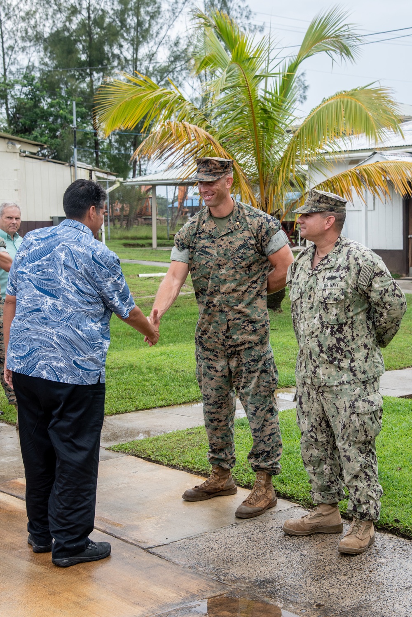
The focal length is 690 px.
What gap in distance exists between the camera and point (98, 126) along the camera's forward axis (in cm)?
1205

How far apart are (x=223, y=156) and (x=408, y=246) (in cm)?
917

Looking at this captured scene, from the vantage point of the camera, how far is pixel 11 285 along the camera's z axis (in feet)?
12.3

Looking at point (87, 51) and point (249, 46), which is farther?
point (87, 51)

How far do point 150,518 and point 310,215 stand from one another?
6.72ft

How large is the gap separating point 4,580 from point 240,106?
964cm

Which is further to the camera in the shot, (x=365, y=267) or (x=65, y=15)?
(x=65, y=15)

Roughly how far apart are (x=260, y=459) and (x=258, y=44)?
8581 millimetres

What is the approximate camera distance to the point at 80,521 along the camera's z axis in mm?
3578

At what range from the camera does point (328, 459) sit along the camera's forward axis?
3.83 metres

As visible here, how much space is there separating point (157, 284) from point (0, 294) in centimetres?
1046

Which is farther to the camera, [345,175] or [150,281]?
[150,281]

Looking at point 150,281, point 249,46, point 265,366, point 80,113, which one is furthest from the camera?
point 80,113

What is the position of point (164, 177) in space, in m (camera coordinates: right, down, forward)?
(-1.73, -5.47, 28.77)

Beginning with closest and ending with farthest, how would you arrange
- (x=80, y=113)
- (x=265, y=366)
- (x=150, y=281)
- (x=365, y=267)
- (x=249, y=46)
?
1. (x=365, y=267)
2. (x=265, y=366)
3. (x=249, y=46)
4. (x=150, y=281)
5. (x=80, y=113)

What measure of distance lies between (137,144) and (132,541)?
3871cm

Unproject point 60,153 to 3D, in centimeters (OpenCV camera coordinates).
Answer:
(-760, -814, 3600)

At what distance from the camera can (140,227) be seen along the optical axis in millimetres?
35406

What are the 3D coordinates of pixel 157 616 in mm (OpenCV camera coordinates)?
(-212, 1351, 3020)

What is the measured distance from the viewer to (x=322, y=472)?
12.6 feet

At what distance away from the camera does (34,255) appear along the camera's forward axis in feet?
11.7

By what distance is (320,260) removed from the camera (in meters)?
3.79

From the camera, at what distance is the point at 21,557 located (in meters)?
3.67
